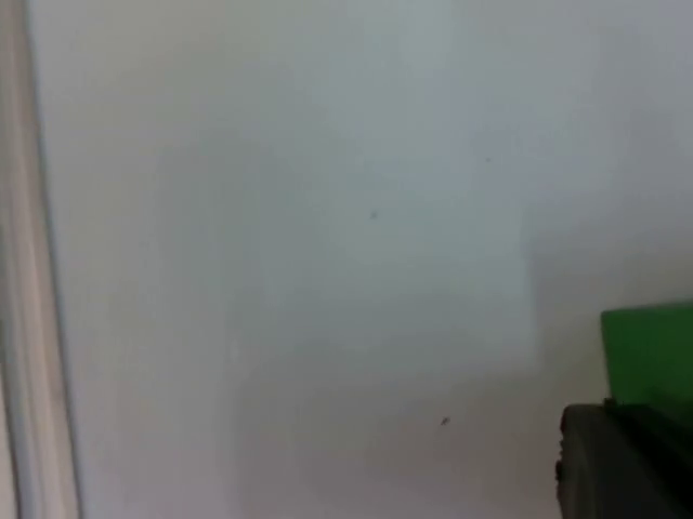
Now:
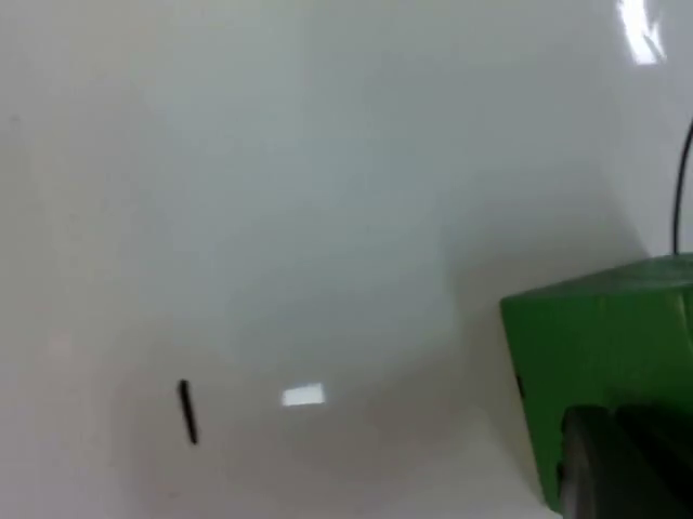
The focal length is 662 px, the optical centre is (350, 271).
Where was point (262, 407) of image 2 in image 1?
hidden
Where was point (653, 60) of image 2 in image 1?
out of view
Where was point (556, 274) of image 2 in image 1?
out of view
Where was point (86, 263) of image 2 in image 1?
[514, 280]
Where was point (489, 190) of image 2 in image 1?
out of view
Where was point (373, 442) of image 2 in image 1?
out of view
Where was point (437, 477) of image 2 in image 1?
out of view
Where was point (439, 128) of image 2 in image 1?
out of view
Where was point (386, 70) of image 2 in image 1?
out of view
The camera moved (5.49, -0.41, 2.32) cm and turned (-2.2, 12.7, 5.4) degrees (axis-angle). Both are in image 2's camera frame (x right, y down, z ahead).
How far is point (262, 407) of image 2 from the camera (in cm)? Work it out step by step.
Same point in image 1: hidden, so can't triangulate
Estimated depth ≈ 14.1 cm
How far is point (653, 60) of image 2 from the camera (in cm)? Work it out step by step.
Same point in image 1: out of view, so can't triangulate
Estimated depth ≈ 19.0 cm
